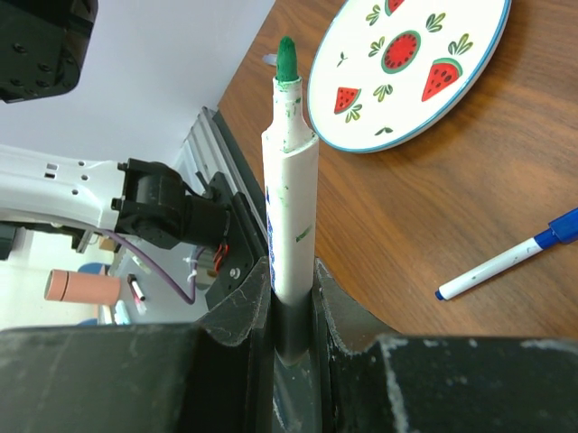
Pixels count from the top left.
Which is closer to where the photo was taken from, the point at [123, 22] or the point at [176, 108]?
The point at [123, 22] is nearer.
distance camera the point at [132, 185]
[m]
I'd estimate 0.387 metres.
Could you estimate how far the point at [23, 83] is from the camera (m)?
Estimated at 0.211 metres.
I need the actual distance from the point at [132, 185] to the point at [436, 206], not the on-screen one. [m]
Around 0.311 metres, point to point.
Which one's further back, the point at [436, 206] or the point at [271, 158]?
The point at [436, 206] is the more distant one.
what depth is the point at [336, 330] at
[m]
Looks like 0.074 metres.
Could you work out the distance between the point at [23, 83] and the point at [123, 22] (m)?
~0.406 metres
